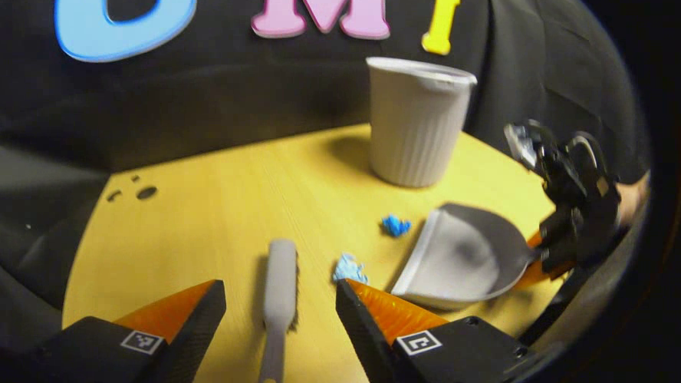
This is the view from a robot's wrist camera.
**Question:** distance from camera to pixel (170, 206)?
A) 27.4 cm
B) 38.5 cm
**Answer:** B) 38.5 cm

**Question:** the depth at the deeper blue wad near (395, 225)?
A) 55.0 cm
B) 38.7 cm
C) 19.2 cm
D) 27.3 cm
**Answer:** B) 38.7 cm

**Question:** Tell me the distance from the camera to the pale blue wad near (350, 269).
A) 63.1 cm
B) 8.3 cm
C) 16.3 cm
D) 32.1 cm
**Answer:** D) 32.1 cm

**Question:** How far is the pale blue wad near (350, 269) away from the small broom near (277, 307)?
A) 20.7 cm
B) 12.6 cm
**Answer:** B) 12.6 cm

